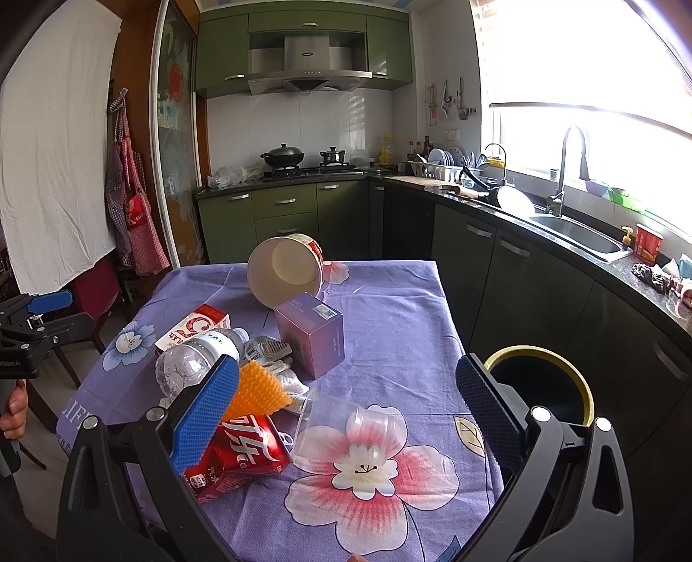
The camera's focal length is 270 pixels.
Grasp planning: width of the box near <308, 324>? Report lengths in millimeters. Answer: 75
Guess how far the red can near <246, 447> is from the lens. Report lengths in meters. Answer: 0.176
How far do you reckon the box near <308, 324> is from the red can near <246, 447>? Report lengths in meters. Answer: 0.159
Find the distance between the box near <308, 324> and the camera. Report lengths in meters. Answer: 0.305
